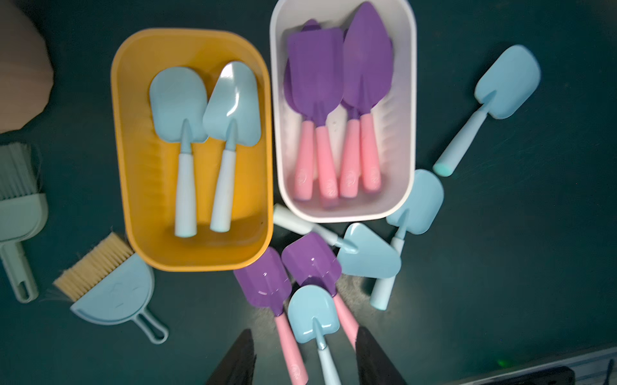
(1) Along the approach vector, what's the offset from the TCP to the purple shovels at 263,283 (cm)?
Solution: About 16.9 cm.
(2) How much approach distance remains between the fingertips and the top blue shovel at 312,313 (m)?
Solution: 0.160 m from the fingertips.
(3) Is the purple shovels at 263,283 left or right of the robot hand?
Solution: Easy: left.
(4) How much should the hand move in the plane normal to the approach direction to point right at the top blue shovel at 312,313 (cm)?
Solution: It's 1.0 cm to the right and 20.2 cm down.
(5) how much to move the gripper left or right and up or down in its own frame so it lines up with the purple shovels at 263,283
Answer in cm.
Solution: In the gripper frame, pointing the fingers straight at the purple shovels at 263,283 calls for a shift of 6.0 cm to the left and 15.1 cm down.
